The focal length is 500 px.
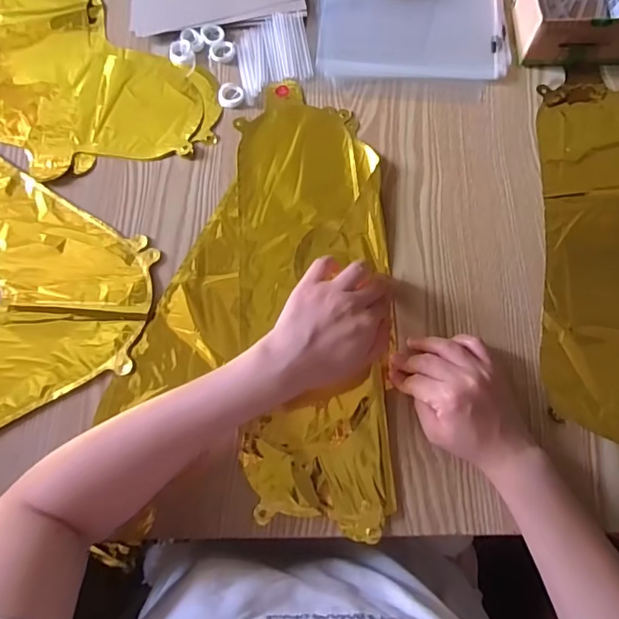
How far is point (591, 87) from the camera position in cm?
50.1

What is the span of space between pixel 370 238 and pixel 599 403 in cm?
26.1

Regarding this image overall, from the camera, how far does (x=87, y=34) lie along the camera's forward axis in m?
0.56

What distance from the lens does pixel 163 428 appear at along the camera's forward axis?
0.39m

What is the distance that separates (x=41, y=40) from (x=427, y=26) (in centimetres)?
44.1

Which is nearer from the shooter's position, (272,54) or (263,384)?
(263,384)

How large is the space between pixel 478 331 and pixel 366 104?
0.27 m

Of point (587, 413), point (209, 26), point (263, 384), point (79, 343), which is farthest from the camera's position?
point (209, 26)

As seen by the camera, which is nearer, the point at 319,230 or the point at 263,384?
the point at 263,384

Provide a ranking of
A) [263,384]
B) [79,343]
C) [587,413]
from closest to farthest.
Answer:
1. [263,384]
2. [587,413]
3. [79,343]

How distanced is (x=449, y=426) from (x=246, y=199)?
289 millimetres

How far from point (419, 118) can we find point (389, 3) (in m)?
0.15

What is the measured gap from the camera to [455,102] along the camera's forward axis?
1.678 feet

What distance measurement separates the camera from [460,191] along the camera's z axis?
492mm

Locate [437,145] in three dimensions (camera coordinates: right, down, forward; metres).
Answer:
(0.137, -0.175, 0.504)

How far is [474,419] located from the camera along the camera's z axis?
39.8cm

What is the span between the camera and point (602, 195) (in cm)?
47.2

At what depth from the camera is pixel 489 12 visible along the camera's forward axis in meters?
0.52

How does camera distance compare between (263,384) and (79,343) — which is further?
(79,343)

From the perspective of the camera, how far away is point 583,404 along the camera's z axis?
449 millimetres

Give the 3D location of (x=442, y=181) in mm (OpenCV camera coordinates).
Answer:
(140, -134, 496)

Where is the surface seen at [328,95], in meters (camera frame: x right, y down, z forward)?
(0.022, -0.238, 0.524)

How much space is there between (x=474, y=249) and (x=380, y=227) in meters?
0.10
